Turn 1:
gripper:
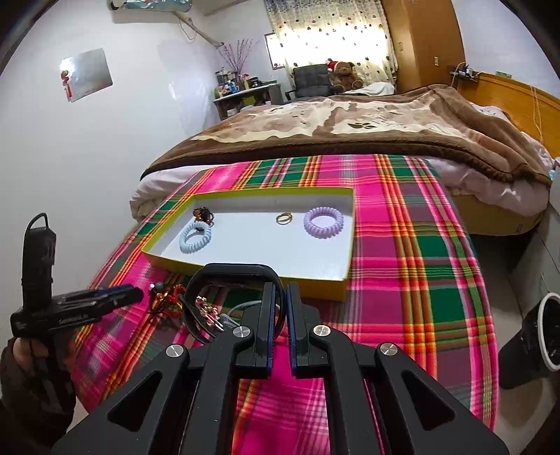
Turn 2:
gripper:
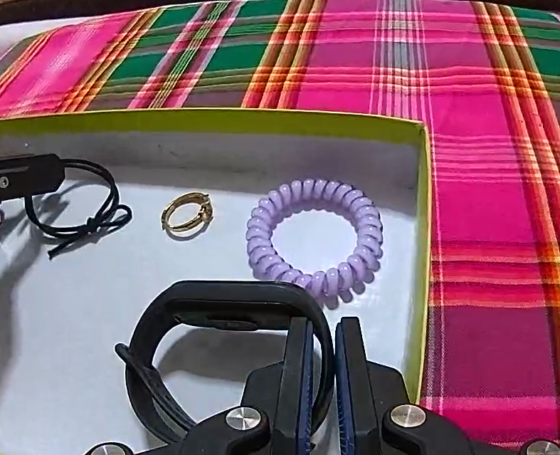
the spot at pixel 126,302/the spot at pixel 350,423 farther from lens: the spot at pixel 126,302
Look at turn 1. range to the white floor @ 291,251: 25.3 cm
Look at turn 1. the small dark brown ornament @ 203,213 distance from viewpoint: 33.4 cm
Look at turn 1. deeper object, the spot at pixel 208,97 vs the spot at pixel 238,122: the spot at pixel 208,97
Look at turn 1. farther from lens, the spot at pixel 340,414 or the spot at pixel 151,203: the spot at pixel 151,203
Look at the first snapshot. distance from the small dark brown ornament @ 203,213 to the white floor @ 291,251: 16.8 cm
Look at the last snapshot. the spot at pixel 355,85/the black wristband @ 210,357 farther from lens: the spot at pixel 355,85
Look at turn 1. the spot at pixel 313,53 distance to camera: 188.1 cm
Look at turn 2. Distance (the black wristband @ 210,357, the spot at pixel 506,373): 10.0 cm
